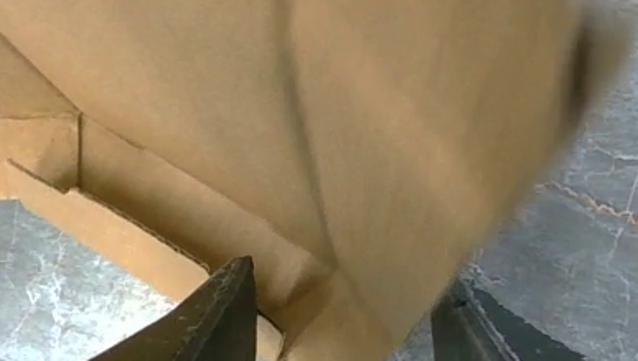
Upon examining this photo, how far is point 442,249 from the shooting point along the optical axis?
14.9 cm

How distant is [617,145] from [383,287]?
6.7cm

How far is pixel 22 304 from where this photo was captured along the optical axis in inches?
7.22

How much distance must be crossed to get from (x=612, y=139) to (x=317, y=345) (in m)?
0.09

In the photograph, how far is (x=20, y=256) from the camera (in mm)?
186

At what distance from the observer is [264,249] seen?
17.6 centimetres

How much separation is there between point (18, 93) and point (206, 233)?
5.8cm

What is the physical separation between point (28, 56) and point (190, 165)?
43 millimetres

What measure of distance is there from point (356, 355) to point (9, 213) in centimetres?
9.7

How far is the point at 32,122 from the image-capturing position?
7.41 inches

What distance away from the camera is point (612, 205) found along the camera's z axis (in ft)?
0.55

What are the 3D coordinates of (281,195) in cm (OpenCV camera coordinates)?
(-0.8, 0.3, 16.4)

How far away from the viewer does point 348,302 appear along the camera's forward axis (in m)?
0.17

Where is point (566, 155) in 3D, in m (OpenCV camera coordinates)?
(0.061, -0.006, 0.171)

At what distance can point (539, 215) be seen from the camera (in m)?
0.17

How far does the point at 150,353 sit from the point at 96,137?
0.10 metres

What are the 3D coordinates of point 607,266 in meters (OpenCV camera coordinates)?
(0.069, 0.020, 0.166)

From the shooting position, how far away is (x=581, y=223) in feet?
0.55
